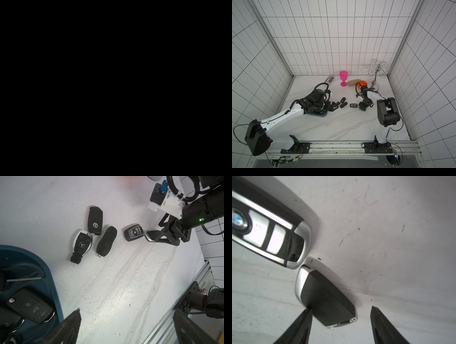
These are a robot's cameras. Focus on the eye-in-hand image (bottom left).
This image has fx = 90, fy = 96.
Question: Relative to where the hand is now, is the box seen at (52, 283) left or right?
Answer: left

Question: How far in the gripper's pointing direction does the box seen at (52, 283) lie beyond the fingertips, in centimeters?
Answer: about 4.5 centimeters

